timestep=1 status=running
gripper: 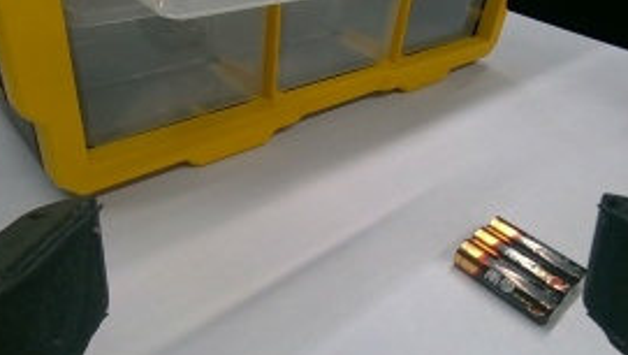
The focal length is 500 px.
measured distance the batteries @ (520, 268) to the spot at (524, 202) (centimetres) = 7
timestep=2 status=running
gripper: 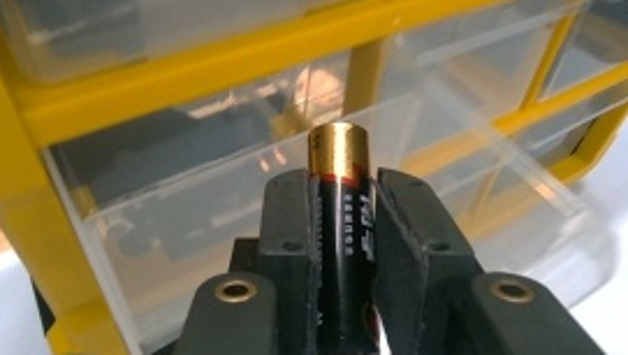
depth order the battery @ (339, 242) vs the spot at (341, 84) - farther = spot at (341, 84)
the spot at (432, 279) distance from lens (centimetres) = 8
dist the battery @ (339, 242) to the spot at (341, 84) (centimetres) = 12
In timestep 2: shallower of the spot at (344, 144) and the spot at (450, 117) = spot at (344, 144)
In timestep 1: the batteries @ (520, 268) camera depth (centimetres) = 24
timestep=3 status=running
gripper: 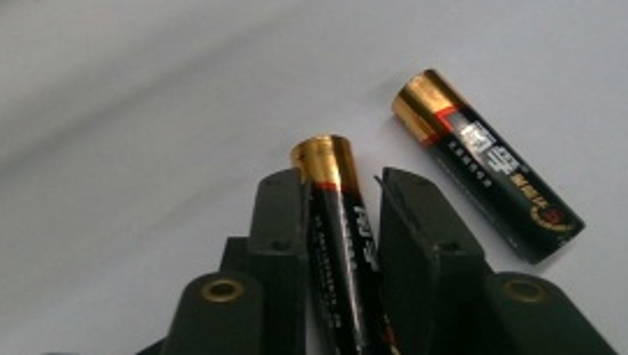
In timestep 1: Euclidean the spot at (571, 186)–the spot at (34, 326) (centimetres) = 32
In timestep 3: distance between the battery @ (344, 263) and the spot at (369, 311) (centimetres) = 1
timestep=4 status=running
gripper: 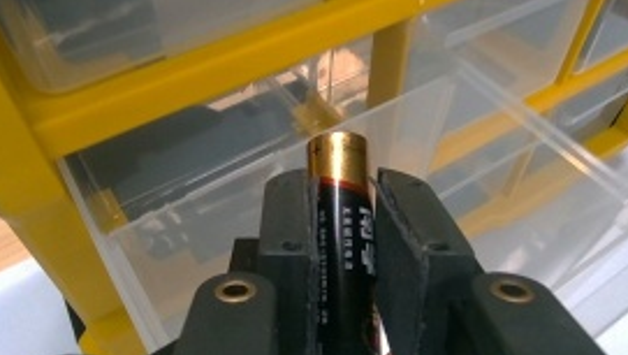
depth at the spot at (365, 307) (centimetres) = 9
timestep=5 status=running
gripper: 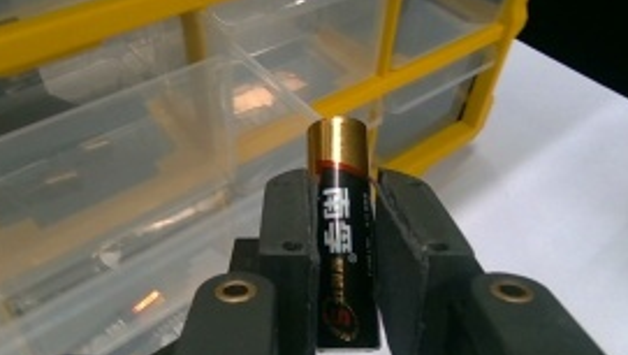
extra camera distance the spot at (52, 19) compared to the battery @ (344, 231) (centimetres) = 7
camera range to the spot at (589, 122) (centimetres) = 49
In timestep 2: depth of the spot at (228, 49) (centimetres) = 14
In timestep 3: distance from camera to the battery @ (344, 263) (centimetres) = 9
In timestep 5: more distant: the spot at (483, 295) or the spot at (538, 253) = spot at (538, 253)
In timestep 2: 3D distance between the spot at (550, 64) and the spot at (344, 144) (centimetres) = 22
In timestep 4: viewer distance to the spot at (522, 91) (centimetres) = 26
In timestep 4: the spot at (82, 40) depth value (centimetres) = 12
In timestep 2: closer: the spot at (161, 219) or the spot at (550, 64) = spot at (161, 219)
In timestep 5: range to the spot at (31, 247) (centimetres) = 19
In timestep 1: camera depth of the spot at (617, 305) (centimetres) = 8
